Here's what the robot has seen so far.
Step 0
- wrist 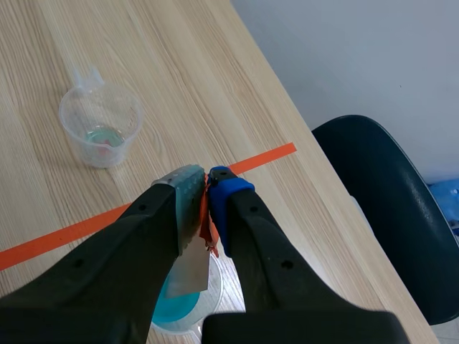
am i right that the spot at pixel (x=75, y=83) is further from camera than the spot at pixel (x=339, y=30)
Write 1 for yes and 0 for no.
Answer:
0
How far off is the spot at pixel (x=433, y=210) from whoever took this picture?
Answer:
0.537 metres
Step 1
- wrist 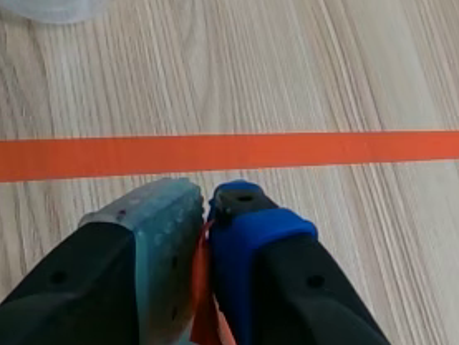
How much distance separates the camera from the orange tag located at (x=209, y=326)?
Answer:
0.126 metres
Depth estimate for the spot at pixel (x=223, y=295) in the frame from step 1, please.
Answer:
0.118 metres
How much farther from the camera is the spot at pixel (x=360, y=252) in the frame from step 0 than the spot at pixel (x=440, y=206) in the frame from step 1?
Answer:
0.126 metres
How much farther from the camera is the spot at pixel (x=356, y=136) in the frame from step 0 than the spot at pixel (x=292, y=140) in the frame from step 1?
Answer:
0.209 metres
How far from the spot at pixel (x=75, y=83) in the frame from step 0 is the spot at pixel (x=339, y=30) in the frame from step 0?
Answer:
0.824 metres
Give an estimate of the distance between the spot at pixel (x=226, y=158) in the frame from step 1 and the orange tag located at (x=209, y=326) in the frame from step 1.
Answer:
0.217 metres
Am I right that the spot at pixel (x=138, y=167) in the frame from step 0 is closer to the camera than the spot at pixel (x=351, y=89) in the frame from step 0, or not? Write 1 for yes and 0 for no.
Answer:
1
